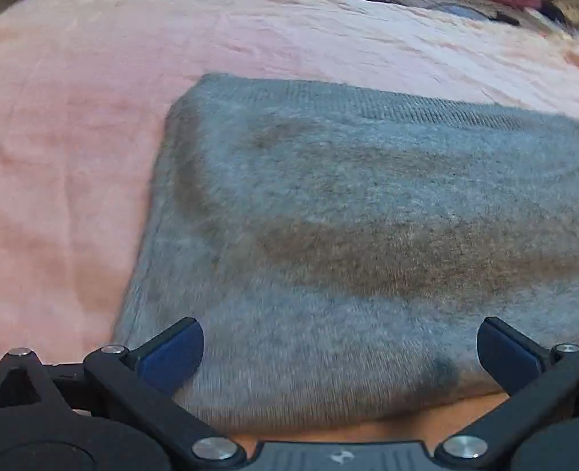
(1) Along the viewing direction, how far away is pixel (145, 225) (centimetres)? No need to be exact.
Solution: 22
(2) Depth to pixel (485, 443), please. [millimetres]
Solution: 60
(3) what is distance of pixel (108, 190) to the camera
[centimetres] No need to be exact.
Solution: 23
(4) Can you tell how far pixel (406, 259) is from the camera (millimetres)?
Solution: 209
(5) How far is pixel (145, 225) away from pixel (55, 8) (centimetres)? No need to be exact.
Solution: 50
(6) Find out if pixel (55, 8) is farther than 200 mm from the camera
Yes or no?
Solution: Yes
